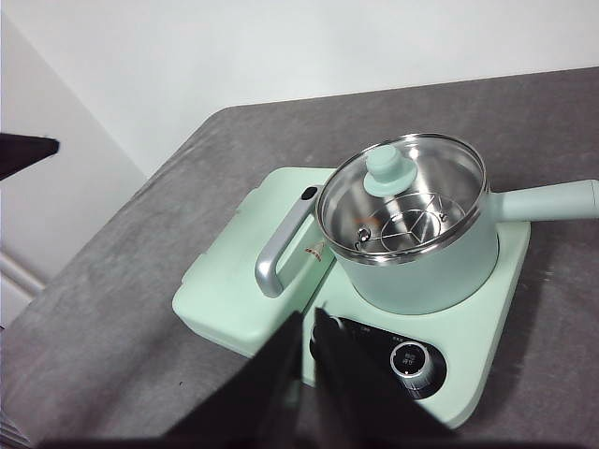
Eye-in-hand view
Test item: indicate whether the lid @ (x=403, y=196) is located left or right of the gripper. right
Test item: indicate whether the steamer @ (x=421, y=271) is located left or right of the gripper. right
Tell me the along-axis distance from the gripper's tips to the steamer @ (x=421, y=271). 0.206 m
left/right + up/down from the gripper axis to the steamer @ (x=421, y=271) right: 0.094 m / down: 0.091 m
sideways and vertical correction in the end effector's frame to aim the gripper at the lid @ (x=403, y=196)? right: 0.084 m / down: 0.039 m
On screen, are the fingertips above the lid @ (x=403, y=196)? no
